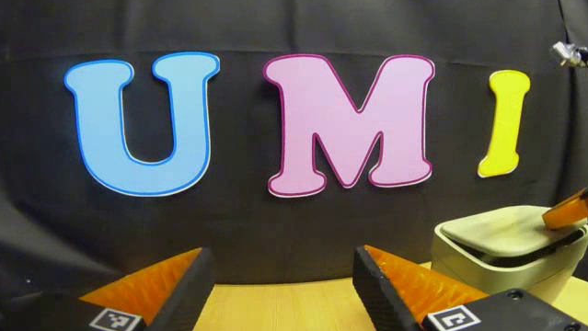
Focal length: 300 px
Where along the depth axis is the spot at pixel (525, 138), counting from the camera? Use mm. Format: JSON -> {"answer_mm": 627}
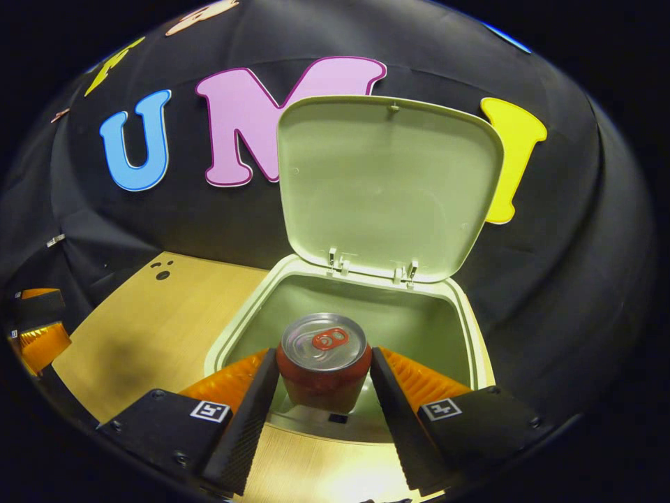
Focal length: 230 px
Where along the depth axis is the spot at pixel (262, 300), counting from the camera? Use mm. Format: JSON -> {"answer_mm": 196}
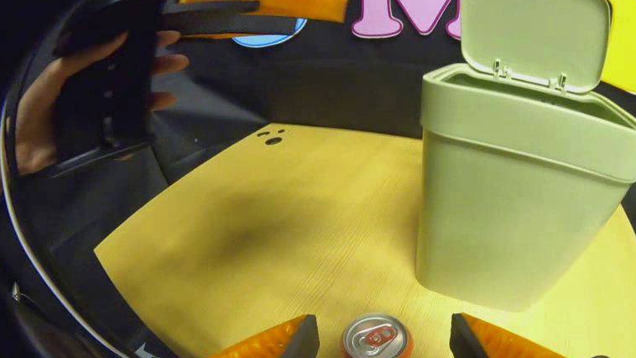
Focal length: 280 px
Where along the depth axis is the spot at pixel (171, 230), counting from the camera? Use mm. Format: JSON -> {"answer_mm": 530}
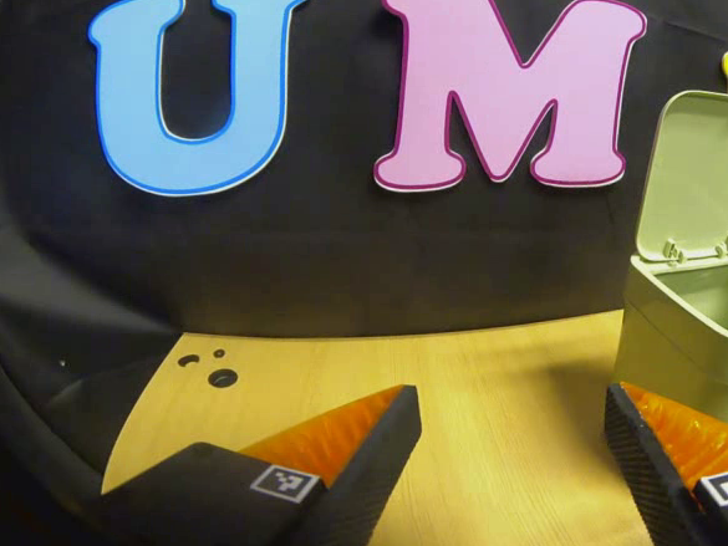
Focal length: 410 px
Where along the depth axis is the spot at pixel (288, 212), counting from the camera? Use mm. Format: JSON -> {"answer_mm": 534}
